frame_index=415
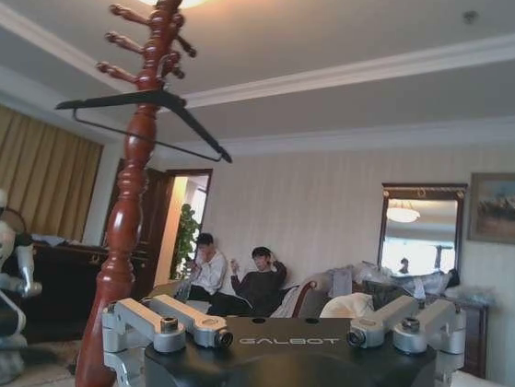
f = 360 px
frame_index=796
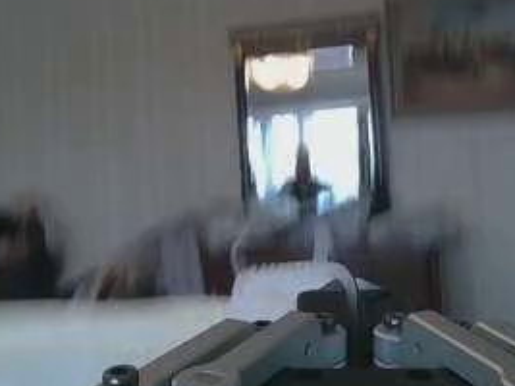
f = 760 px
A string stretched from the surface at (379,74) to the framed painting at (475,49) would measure 0.46 m.
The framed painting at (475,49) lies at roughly 3.40 m from the camera.
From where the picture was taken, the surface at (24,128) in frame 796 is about 4.08 m away.
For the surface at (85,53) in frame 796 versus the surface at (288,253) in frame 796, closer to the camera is the surface at (288,253) in frame 796.
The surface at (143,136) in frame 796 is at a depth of 3.89 m.
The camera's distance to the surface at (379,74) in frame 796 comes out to 3.51 m.
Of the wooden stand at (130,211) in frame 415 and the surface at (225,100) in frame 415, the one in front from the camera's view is the wooden stand at (130,211) in frame 415.
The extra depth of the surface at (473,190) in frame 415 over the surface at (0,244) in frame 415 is 0.94 m.
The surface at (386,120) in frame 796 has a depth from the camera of 3.52 m.
